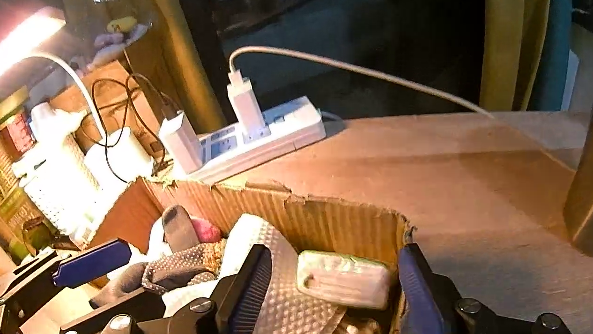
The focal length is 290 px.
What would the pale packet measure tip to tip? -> 48 millimeters.
